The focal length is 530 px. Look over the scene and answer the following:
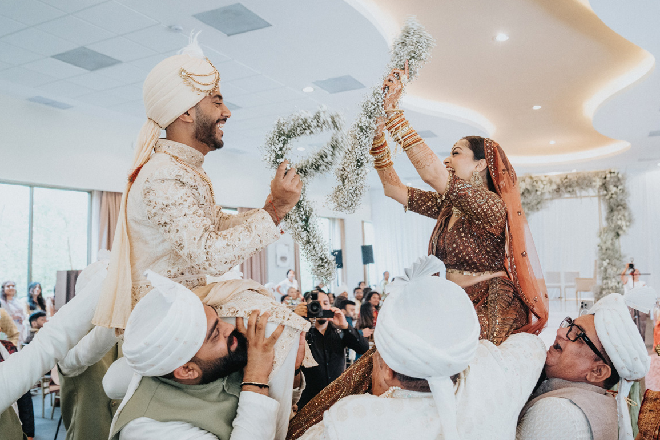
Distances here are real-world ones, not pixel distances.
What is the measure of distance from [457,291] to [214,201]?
937 millimetres

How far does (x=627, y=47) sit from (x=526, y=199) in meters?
6.35

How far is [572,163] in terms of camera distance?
12.9m

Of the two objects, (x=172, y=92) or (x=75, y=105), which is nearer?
(x=172, y=92)

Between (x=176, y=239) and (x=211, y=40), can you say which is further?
(x=211, y=40)

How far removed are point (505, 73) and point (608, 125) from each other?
3055 millimetres

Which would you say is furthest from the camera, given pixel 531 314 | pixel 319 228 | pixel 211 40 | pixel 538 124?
pixel 538 124

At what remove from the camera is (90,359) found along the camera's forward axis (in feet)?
6.72

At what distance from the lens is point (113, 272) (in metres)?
1.66

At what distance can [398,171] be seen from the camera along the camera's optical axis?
1224 centimetres

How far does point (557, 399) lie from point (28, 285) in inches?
316

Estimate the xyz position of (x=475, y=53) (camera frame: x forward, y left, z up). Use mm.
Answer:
(6356, -1754, 2005)

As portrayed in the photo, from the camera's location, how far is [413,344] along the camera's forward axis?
4.05ft

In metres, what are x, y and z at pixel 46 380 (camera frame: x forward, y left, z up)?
(6.25, 3.35, -1.90)

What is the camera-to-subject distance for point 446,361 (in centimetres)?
121

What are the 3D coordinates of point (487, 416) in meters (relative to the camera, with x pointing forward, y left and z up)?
(1.30, -0.39, -0.48)

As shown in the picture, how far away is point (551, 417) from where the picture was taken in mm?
1540

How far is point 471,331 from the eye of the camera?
50.1 inches

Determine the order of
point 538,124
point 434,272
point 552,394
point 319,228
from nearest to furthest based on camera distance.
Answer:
point 434,272 → point 552,394 → point 319,228 → point 538,124

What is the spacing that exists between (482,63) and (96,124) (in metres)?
5.95

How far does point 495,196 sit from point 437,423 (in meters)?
1.01

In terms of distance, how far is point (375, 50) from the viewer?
224 inches
